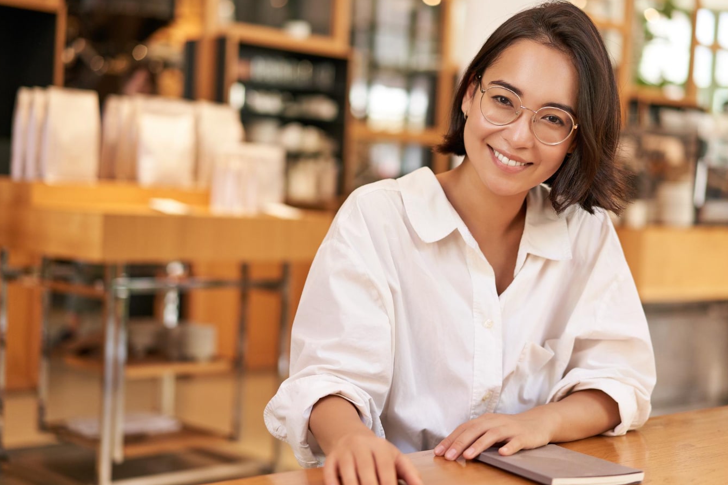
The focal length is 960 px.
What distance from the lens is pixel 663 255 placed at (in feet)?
12.8

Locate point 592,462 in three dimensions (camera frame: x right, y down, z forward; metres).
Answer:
(0.28, 0.27, 1.16)

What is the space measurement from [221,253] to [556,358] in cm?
172

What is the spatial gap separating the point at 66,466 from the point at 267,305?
2.36 m

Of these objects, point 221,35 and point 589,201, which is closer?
point 589,201

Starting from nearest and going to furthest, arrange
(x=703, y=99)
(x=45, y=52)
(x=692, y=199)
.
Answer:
(x=692, y=199) → (x=45, y=52) → (x=703, y=99)

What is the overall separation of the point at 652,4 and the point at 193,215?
3705 mm

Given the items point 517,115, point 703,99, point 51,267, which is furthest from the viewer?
point 703,99

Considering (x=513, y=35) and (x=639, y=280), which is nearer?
(x=513, y=35)

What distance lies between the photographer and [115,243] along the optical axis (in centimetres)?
278

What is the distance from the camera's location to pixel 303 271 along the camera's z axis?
582 centimetres

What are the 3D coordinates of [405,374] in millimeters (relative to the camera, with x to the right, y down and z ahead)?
(62, 197, 1422)

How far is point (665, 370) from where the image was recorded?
15.1 ft

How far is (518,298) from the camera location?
146 centimetres

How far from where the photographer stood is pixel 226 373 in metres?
5.58

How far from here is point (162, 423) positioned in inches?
138

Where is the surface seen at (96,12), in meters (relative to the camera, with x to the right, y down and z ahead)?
(-1.51, -1.30, 5.43)

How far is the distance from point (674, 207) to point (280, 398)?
10.7 ft

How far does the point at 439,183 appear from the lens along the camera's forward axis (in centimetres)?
153

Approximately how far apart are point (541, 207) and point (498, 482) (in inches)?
23.8

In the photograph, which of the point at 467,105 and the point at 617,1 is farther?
the point at 617,1

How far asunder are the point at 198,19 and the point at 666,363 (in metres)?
3.37

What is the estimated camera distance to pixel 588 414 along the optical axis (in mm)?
1361
